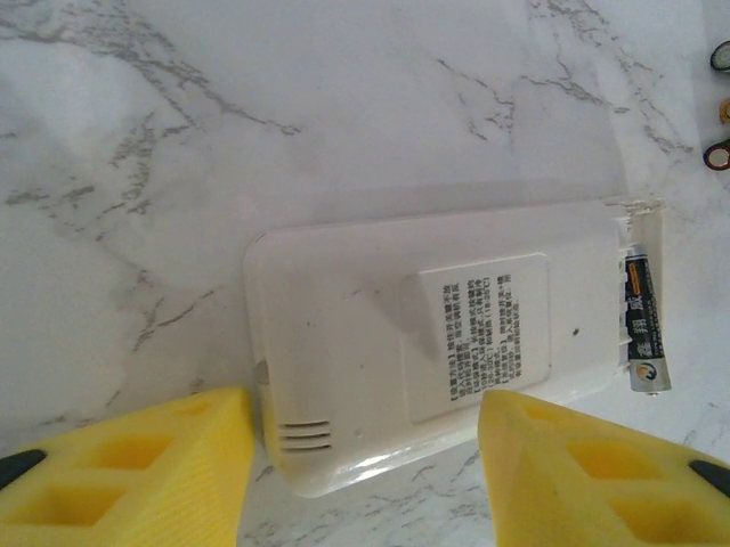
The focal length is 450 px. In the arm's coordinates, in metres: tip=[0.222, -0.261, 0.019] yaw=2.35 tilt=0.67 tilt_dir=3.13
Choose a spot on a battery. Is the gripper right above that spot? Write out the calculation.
Battery: pixel (647, 361)
Spot straight below the gripper: (367, 410)
Error right in the picture ~ 0.086 m
Error up in the picture ~ 0.002 m
Picture right, in the arm's axes = (cos(yaw), sin(yaw)) = (cos(2.35), sin(2.35)) = (-0.703, 0.711)
Picture up, in the arm's axes = (-sin(yaw), cos(yaw)) = (-0.711, -0.703)
Move = error right * picture right + error up * picture up = 0.086 * (-0.703, 0.711) + 0.002 * (-0.711, -0.703) = (-0.062, 0.060) m
Goal = tip + move = (0.222, -0.261) + (-0.062, 0.060) = (0.160, -0.201) m
Distance to move = sqrt((-0.062)**2 + 0.060**2) = 0.086 m
Lined up (within 0.02 m)? 0.086 >= 0.02, so no
